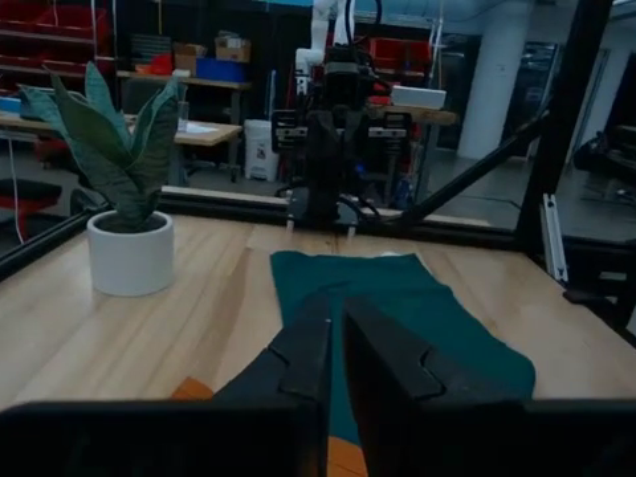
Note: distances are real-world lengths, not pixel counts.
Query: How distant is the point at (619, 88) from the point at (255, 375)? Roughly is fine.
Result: about 623 centimetres
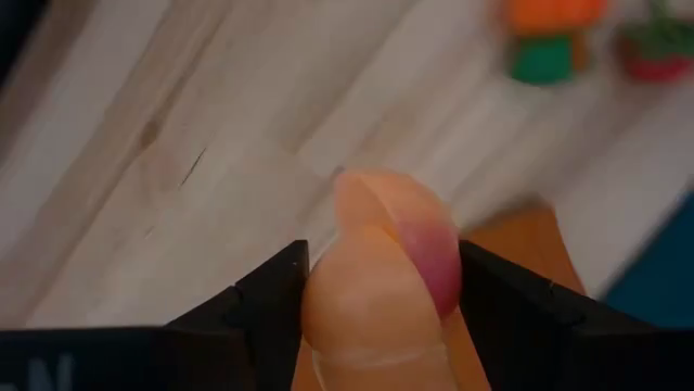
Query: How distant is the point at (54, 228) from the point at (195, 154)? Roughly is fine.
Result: about 9 centimetres
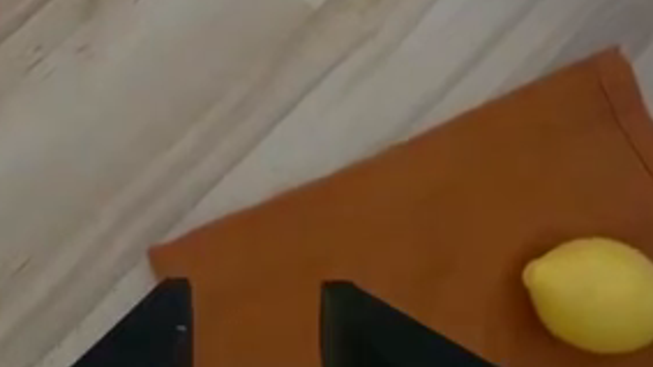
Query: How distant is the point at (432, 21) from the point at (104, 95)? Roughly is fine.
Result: about 15 centimetres
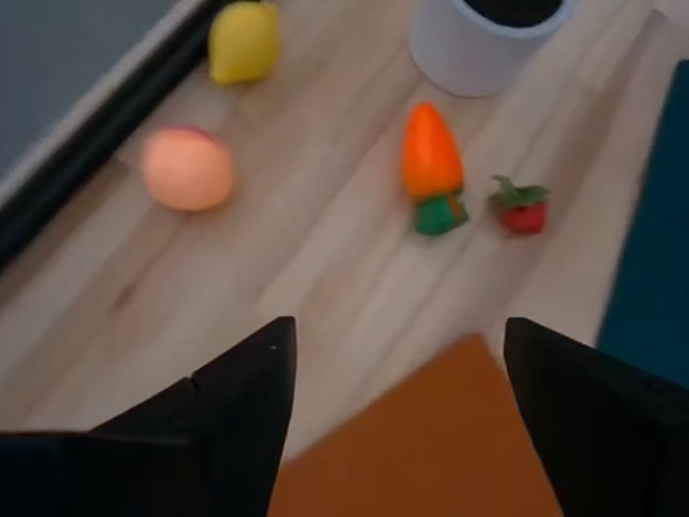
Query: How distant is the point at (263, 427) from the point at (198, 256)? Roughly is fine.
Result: about 24 centimetres
